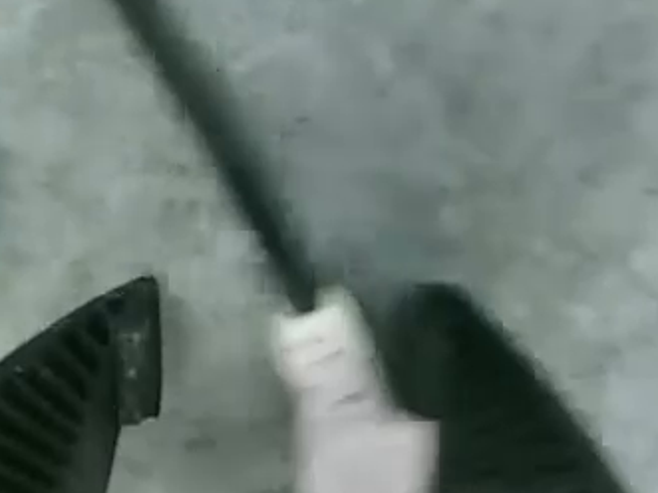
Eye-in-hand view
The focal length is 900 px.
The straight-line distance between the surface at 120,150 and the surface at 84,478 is 0.042 m.
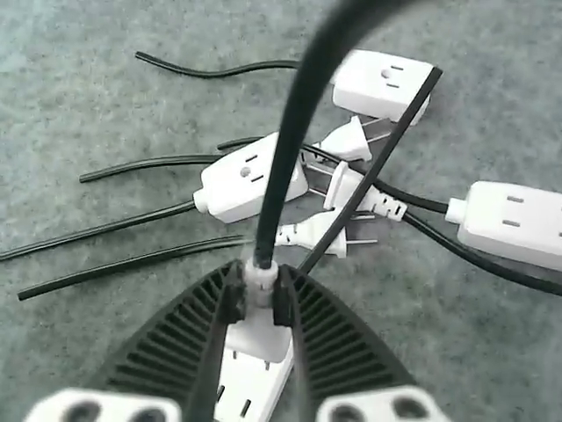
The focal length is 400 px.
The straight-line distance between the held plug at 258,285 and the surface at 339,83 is 0.123 m.
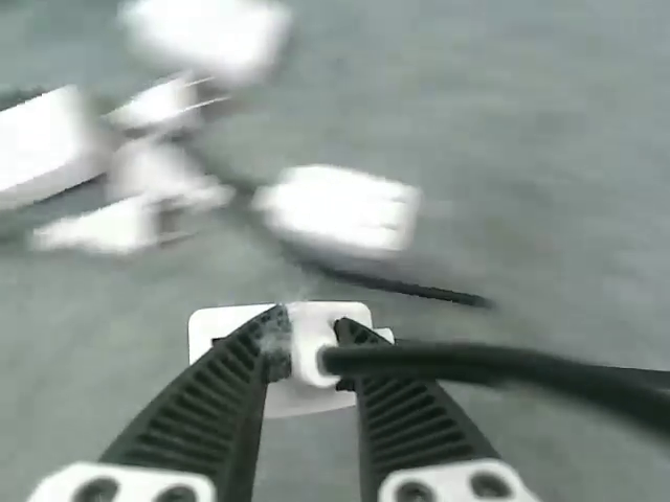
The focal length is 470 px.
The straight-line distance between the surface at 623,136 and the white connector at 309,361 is 0.211 m.
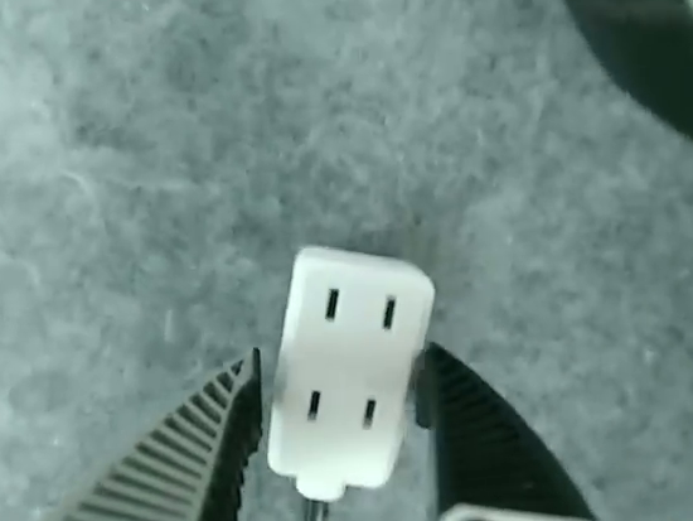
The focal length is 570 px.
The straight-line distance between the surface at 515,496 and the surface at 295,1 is 0.107 m.
